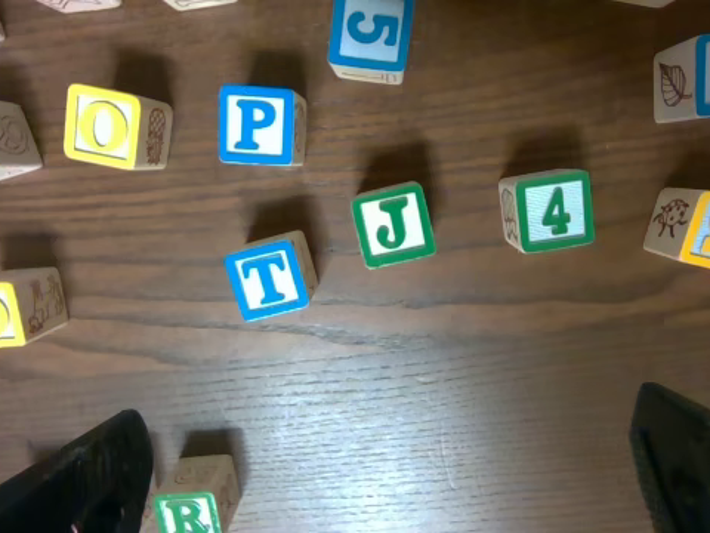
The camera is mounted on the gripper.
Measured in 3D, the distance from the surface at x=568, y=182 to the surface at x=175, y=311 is 0.19 m.
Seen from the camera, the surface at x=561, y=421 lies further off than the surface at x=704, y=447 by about 0.17 m.
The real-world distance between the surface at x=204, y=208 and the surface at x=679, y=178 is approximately 0.22 m.
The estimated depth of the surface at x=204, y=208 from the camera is 0.23 m.
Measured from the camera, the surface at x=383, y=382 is 0.24 m away.
